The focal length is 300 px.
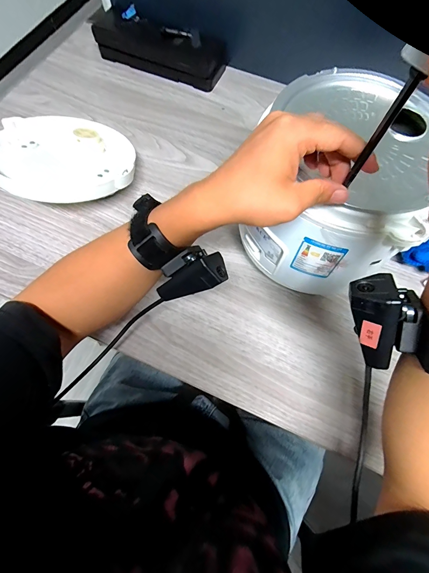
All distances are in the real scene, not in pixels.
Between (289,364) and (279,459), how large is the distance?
0.220 meters

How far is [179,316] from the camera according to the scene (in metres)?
0.414

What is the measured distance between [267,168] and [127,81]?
55.0 centimetres

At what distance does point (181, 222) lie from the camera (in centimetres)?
24.3

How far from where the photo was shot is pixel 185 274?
0.927 ft

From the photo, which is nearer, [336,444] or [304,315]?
[336,444]

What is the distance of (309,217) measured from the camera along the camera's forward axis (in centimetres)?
27.5

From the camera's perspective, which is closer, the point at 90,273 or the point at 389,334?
the point at 389,334

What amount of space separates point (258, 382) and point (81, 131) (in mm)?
465

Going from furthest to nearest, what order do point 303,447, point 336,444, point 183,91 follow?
point 183,91, point 303,447, point 336,444

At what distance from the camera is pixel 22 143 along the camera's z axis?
0.466 m

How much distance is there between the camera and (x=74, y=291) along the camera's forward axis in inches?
11.07

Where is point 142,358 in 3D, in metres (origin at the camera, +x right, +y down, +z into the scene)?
(-0.094, 0.094, 0.395)

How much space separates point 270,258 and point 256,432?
34.9 centimetres

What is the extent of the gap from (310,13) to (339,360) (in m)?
0.807

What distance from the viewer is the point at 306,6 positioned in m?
0.704

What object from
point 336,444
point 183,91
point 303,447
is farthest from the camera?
point 183,91

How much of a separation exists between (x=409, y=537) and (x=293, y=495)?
1.089 feet

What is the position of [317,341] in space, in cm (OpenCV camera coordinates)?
(13.9, 7.5, 41.0)

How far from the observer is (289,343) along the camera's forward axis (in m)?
0.407

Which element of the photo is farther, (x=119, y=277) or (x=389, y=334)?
(x=119, y=277)

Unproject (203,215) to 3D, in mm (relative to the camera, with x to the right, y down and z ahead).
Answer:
(-9, -56, 240)

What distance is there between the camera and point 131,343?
1.312 ft
